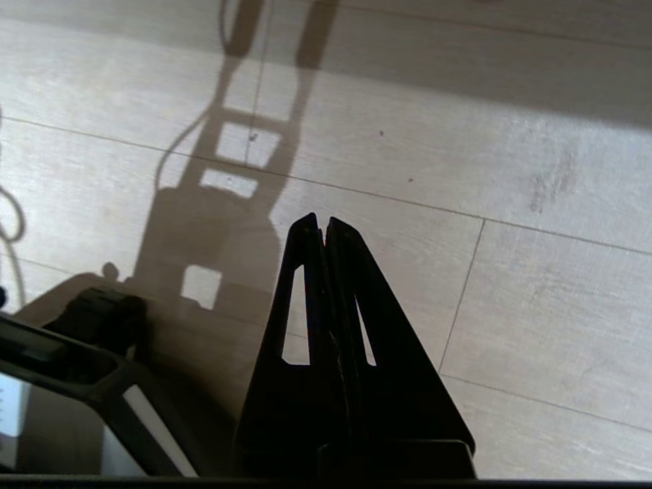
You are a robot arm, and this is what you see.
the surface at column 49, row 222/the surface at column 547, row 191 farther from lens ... The surface at column 49, row 222.
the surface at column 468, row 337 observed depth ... 0.54 m.
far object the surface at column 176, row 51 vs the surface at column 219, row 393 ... The surface at column 219, row 393.
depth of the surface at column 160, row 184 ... 0.56 m.
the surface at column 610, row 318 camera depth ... 0.52 m.
